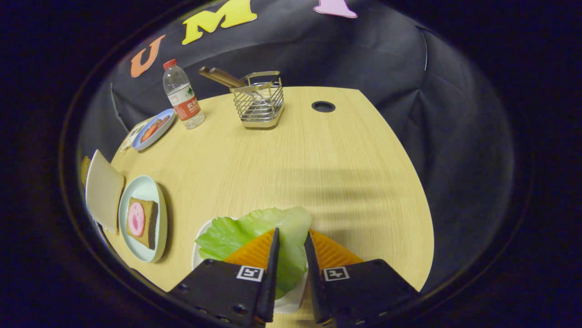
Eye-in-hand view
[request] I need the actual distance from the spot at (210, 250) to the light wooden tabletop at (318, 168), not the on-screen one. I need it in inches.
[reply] 7.3
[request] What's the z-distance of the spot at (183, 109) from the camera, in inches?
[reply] 9.7
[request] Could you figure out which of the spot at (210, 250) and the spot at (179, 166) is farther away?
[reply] spot at (179, 166)
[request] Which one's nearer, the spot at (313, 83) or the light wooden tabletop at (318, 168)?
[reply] light wooden tabletop at (318, 168)
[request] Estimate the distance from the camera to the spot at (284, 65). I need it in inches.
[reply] 17.1
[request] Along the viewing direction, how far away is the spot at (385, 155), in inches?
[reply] 8.8
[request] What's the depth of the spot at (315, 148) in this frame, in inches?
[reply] 9.3
